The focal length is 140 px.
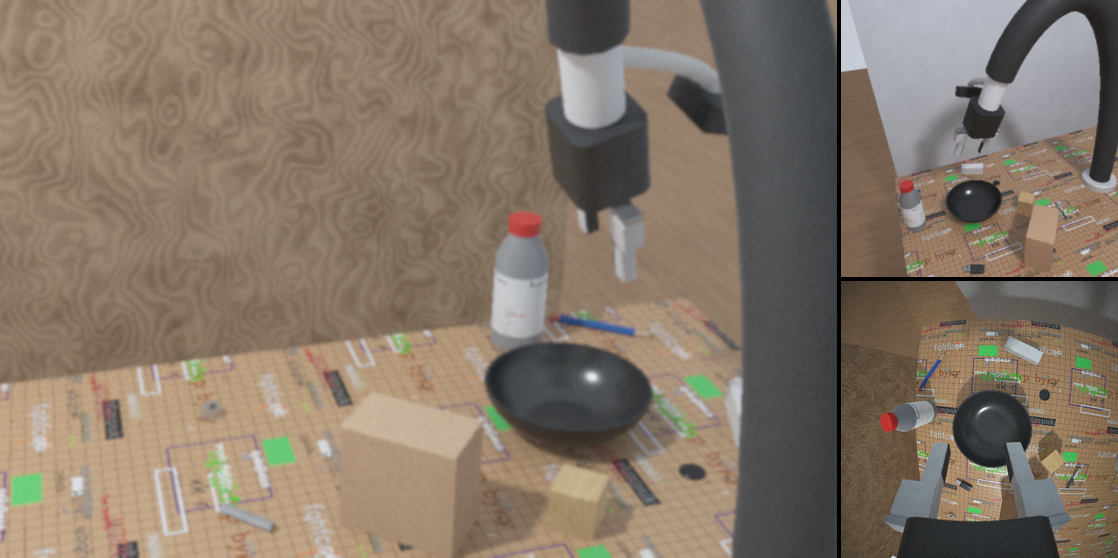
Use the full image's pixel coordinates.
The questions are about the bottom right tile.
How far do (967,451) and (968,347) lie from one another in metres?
0.209

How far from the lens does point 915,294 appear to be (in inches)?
34.82

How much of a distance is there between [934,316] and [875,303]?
1.035 m

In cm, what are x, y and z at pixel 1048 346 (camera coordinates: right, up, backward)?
(13.3, 14.1, -23.3)

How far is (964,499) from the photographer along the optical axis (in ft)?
1.119

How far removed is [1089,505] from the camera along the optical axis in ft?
0.876

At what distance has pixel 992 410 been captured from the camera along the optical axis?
0.278 metres

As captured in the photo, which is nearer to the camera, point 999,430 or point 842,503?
point 999,430

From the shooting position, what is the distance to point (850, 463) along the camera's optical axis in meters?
0.382

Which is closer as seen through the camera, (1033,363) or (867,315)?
(1033,363)

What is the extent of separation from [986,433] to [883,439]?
0.545 meters

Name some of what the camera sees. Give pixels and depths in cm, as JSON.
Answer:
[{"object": "cube", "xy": [1051, 458], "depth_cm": 23.7}, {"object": "bowl", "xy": [990, 427], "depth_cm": 28.5}, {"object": "bolt", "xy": [1074, 477], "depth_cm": 25.7}, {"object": "coin", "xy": [1044, 395], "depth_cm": 25.2}, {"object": "plug", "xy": [964, 484], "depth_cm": 32.2}, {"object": "block", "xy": [1023, 350], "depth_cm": 22.3}]

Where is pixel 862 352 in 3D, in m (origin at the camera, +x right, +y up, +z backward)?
(-0.444, 0.254, -0.384)

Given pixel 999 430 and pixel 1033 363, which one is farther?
pixel 999 430

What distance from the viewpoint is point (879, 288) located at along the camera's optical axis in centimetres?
93.9

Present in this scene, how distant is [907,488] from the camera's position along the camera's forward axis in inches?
2.96

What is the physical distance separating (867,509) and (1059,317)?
134.0 centimetres

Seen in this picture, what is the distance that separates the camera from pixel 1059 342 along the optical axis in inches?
8.88
